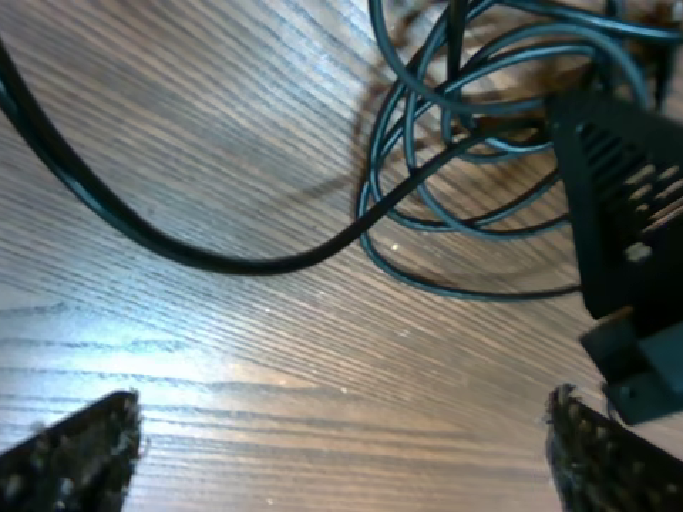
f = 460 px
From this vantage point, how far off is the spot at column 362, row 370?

It's about 0.228m away.

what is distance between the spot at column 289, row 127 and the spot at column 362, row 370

Straight line: 0.123m.

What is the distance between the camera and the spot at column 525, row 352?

Roughly 0.252m from the viewpoint.

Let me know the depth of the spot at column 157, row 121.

Roughly 0.157m from the viewpoint.

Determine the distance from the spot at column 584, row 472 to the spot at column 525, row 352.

About 0.182m, straight-line.

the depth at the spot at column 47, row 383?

Looks like 0.190m.

